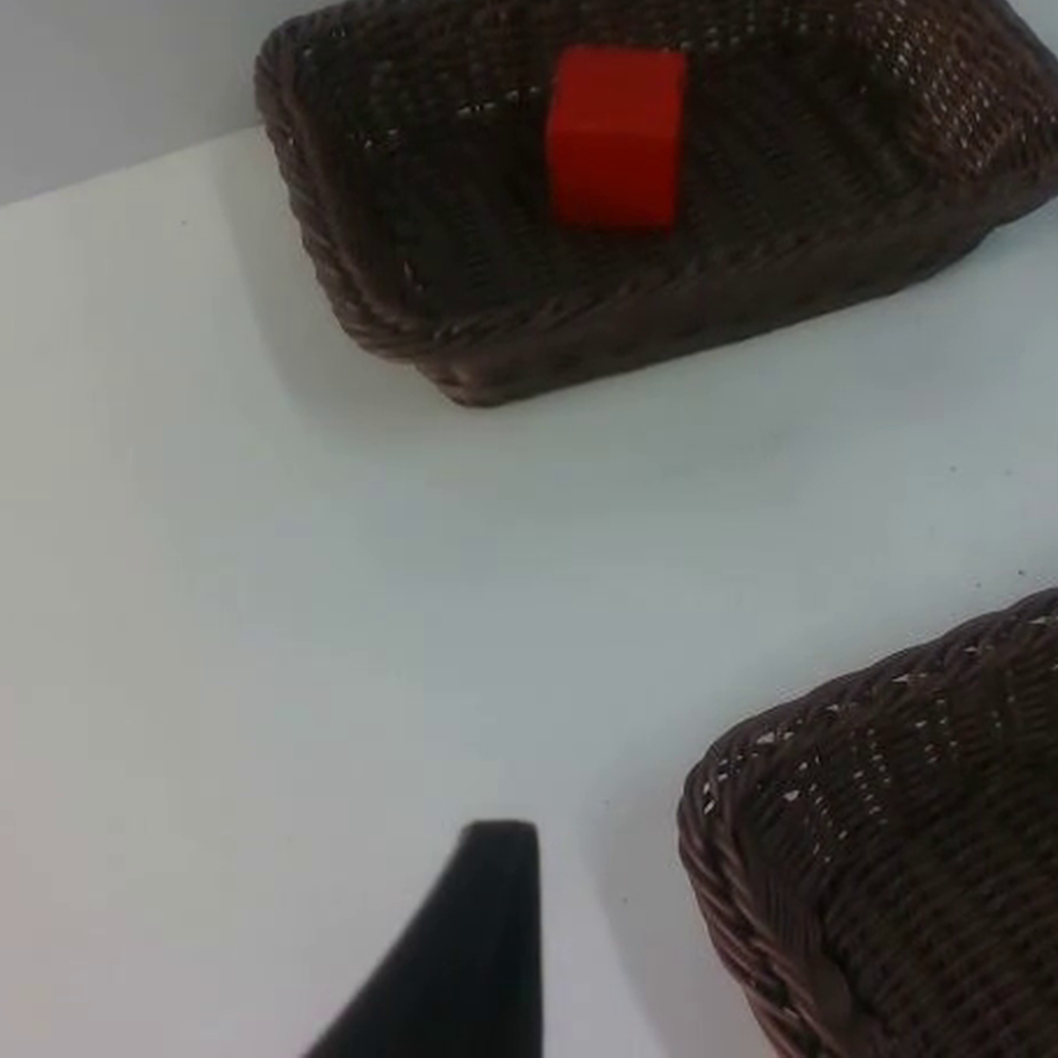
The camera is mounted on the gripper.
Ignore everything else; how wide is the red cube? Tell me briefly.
Approximately 2.0 inches.
